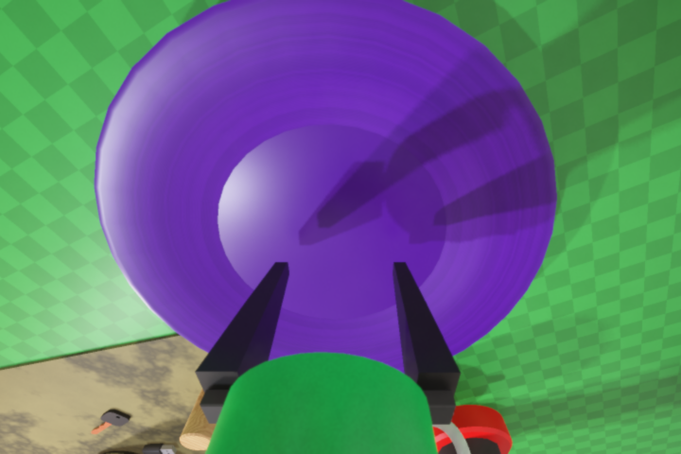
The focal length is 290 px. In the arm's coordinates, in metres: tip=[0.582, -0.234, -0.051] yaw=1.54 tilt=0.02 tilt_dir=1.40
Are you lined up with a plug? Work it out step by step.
Plug: pixel (159, 448)
Where the gripper would land: (341, 248)
Offset right in the image ≈ -0.202 m
Offset up in the image ≈ -0.255 m
Image right, in the arm's axes = (cos(yaw), sin(yaw)) = (cos(1.54), sin(1.54)) = (0.031, 1.000)
Image up, in the arm's axes = (-sin(yaw), cos(yaw)) = (-1.000, 0.031)
Move = offset right × image right + offset up × image up = -0.202 × (0.031, 1.000) + (-0.255) × (-1.000, 0.031) = (0.249, -0.210) m
Target = tip + move = (0.582, -0.234) + (0.249, -0.210) = (0.831, -0.444) m
Distance to move = √(0.249² + (-0.210)²) = 0.326 m
Lined up (within 0.02 m)? 0.326 ≥ 0.02, so no
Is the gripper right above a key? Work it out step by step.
Key: pixel (112, 419)
Where the gripper would land: (341, 248)
Offset right in the image ≈ -0.231 m
Offset up in the image ≈ -0.201 m
Image right, in the arm's axes = (cos(yaw), sin(yaw)) = (cos(1.54), sin(1.54)) = (0.031, 1.000)
Image up, in the arm's axes = (-sin(yaw), cos(yaw)) = (-1.000, 0.031)
Move = offset right × image right + offset up × image up = -0.231 × (0.031, 1.000) + (-0.201) × (-1.000, 0.031) = (0.194, -0.237) m
Target = tip + move = (0.582, -0.234) + (0.194, -0.237) = (0.776, -0.471) m
Distance to move = √(0.194² + (-0.237)²) = 0.306 m
Lined up (within 0.02 m)? 0.306 ≥ 0.02, so no
